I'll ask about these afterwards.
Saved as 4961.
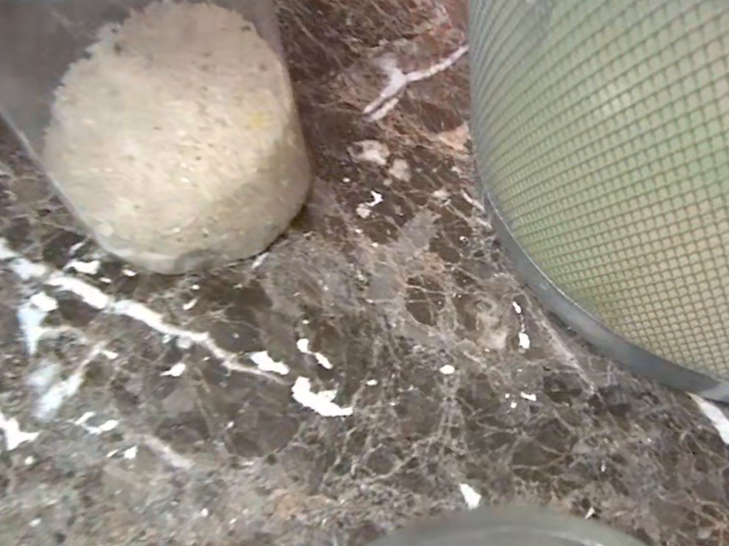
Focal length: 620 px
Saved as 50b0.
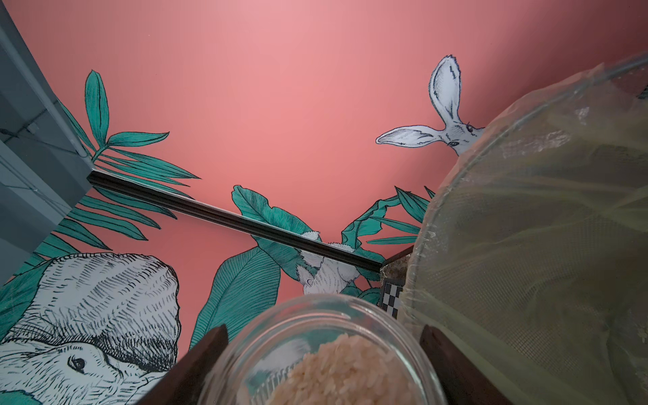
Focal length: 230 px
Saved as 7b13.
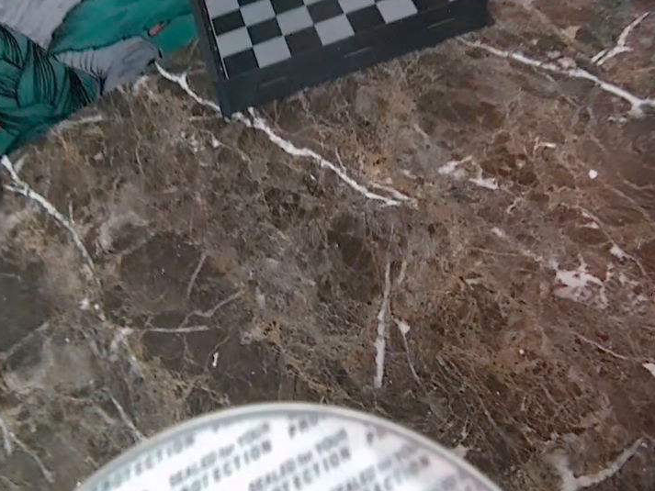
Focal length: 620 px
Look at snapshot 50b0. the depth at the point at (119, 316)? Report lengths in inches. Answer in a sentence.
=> I'd estimate 21.5 inches.
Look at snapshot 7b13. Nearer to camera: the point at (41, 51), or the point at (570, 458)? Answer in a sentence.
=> Pretty sure it's the point at (570, 458).
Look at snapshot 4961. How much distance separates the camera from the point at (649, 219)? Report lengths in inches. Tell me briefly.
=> Approximately 6.0 inches.
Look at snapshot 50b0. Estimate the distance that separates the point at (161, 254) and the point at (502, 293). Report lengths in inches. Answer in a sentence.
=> They're about 29.6 inches apart.
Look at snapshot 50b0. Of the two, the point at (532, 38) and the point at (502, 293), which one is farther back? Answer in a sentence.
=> The point at (532, 38) sits farther back.
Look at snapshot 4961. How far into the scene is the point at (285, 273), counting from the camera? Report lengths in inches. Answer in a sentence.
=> The depth is 9.3 inches.
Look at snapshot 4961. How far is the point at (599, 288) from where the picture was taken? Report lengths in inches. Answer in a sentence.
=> It's 7.4 inches away.
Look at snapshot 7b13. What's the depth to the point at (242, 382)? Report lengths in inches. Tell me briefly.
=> Depth: 15.7 inches.
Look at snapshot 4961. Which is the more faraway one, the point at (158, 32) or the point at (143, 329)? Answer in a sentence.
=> That's the point at (143, 329).
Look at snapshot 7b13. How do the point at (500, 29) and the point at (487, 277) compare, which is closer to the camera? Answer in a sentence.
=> The point at (487, 277) is closer to the camera.
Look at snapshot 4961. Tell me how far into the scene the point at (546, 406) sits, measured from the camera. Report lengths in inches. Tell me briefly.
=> Somewhere near 7.9 inches.
